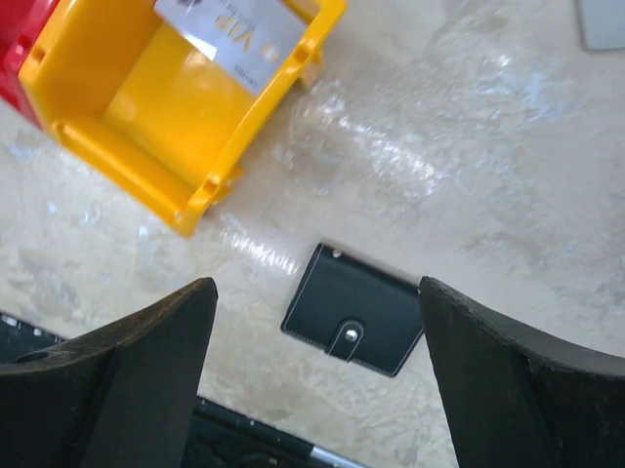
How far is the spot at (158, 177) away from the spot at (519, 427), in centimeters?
25.7cm.
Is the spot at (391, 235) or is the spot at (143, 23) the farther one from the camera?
The spot at (391, 235).
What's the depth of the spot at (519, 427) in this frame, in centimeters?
7.6cm.
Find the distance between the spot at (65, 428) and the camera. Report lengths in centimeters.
6.2cm.
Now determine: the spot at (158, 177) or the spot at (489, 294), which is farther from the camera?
The spot at (489, 294).
